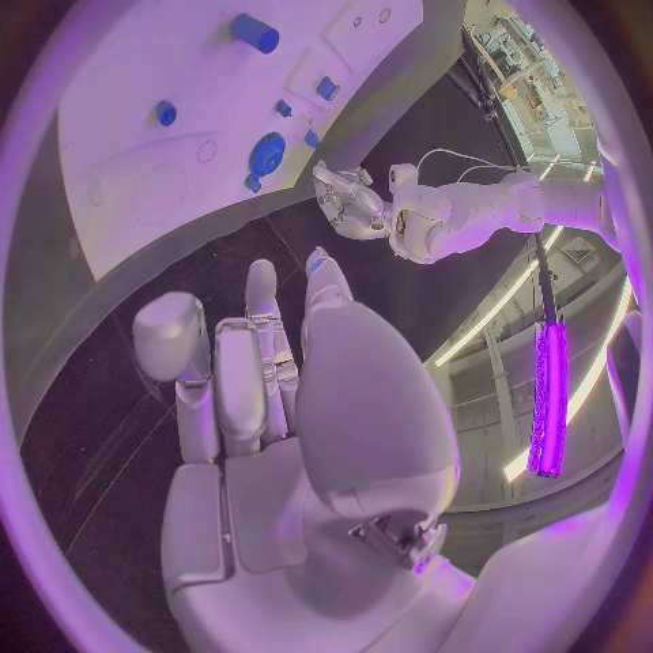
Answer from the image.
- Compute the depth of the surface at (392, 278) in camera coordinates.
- The surface at (392, 278) sits 1006 mm from the camera.
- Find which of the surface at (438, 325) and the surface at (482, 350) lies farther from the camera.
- Of the pair the surface at (438, 325) and the surface at (482, 350), the one farther out is the surface at (482, 350).
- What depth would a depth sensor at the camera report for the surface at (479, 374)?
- The camera sees the surface at (479, 374) at a depth of 2113 mm.
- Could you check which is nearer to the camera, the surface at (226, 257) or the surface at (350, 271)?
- Between the surface at (226, 257) and the surface at (350, 271), the one more in the foreground is the surface at (226, 257).
